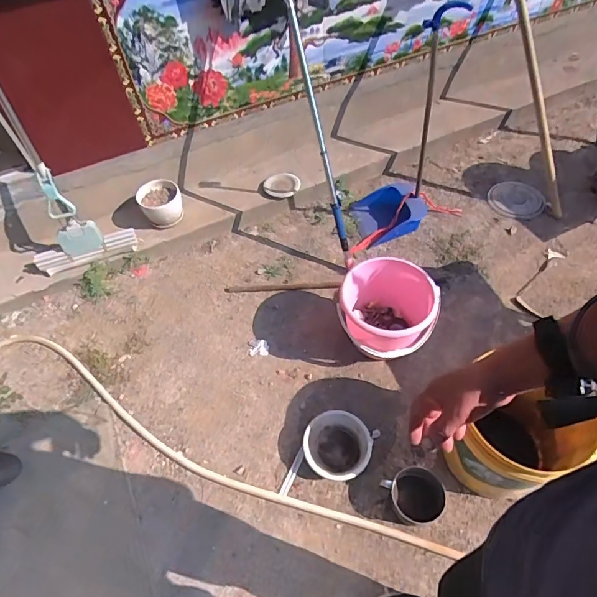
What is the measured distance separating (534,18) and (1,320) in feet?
7.630

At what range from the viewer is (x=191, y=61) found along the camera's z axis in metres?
1.542

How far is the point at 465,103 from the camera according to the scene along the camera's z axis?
2.031 meters

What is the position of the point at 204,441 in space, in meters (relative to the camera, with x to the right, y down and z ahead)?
(-0.292, 0.443, 1.293)

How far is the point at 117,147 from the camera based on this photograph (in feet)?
5.427

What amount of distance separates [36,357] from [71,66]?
3.256 ft

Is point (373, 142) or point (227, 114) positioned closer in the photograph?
point (227, 114)

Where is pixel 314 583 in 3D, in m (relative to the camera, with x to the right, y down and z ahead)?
(0.042, 0.725, 1.062)

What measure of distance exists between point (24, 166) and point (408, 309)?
147.3cm

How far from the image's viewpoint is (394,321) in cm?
140.9

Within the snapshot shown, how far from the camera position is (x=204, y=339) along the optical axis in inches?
58.97

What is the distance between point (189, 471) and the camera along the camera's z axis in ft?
4.060

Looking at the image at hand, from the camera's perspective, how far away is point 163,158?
5.858 feet

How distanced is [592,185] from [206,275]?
5.189 feet

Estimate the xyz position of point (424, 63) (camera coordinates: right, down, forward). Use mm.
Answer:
(552, -1030, 1828)

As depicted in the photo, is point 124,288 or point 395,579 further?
point 124,288

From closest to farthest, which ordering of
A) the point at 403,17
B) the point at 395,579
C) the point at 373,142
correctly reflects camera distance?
1. the point at 395,579
2. the point at 403,17
3. the point at 373,142

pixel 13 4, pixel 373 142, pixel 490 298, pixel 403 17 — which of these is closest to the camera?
pixel 13 4

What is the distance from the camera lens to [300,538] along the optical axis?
3.679ft

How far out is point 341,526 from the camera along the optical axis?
1120 mm

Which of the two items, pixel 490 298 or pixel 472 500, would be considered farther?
pixel 490 298

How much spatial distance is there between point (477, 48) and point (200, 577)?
2134 mm

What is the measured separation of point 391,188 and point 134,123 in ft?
3.464
